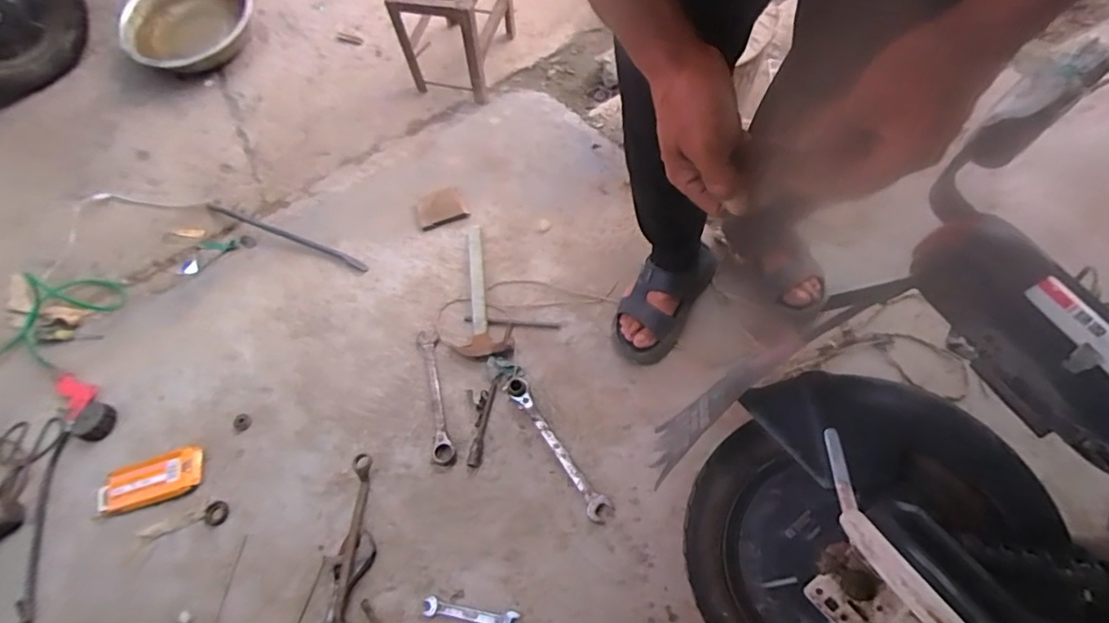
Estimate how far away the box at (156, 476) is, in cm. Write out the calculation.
Edge pixels: (97, 499), (203, 463)
Physical size parallel to the image plane ≈ 20.4 cm
Size in pixels = √((203 - 97)² + (499 - 463)²) = 112 px
Focal length ≈ 540 px
Depth = focal length · physical size / size in pixels = 540 · 20.4 / 112 = 98.4 cm
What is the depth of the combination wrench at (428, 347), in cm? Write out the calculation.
Edge pixels: (428, 329), (445, 466)
Physical size parallel to the image plane ≈ 25.7 cm
Size in pixels = √((445 - 428)² + (466 - 329)²) = 138 px
Depth = focal length · physical size / size in pixels = 540 · 25.7 / 138 = 100.6 cm
